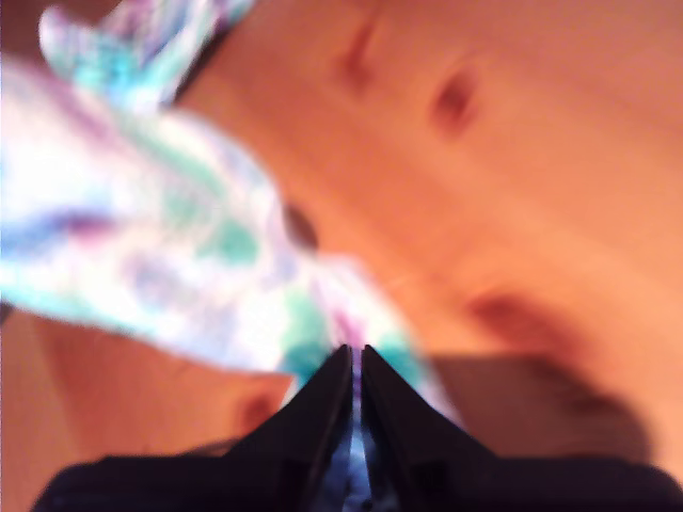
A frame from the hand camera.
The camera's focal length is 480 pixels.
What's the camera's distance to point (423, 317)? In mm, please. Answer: roughly 166 mm
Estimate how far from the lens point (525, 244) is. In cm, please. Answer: roughly 16.6 cm
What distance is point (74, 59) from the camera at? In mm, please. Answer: roughly 255 mm
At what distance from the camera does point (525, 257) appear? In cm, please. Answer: roughly 16.4 cm
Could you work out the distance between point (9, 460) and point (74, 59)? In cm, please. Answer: roughly 19.5 cm
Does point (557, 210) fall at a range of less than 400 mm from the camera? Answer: yes
